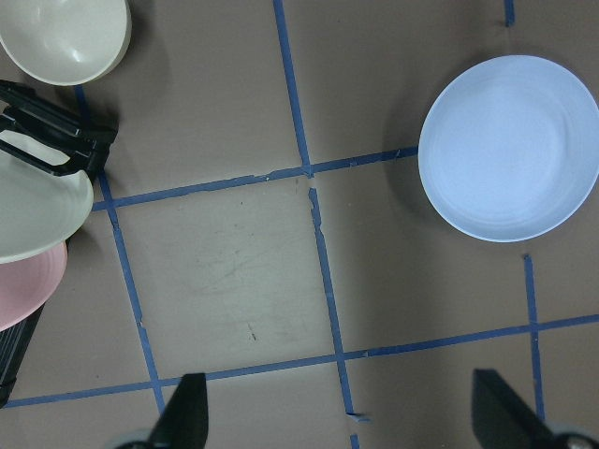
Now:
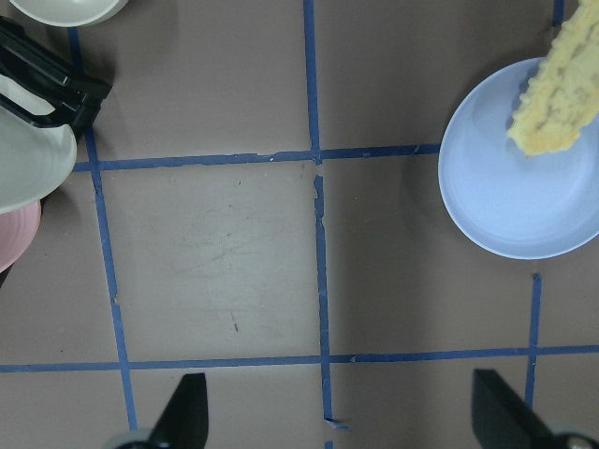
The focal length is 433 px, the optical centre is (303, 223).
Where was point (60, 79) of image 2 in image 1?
[72, 131]
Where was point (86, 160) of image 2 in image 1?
[102, 199]
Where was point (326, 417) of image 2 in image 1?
[347, 412]
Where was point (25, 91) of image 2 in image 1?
[42, 145]
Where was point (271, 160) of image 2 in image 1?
[267, 179]
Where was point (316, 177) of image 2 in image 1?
[310, 189]
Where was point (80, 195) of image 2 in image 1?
[100, 232]
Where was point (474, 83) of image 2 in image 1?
[442, 87]
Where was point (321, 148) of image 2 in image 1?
[311, 163]
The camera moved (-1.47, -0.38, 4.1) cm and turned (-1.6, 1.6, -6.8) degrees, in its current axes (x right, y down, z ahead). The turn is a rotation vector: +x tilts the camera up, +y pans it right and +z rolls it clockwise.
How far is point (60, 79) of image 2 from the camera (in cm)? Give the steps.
In image 1: (72, 131)
Lens distortion: small
Without the rotation = (72, 131) rotated by (1.6, -1.6, 6.8) degrees = (68, 89)
Disparity in y = 89 − 79 = 10 px
Pixels from centre = 89 − 223 = -134 px
Depth = (focal length × move down − pixels from centre × move ahead) ÷ disparity = (433 × (-0.38) − (-134) × 4.1) ÷ 10 = (-164.54 − (-549.4)) ÷ 10 = 384.86 ÷ 10 = 38.5 cm
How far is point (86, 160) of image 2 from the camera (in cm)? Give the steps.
In image 1: (102, 199)
Lens distortion: small
Without the rotation = (102, 199) rotated by (1.6, -1.6, 6.8) degrees = (92, 162)
Disparity in x = 92 − 86 = 6 px, too small to triangulate
Depth by eye ≈ 46.2 cm
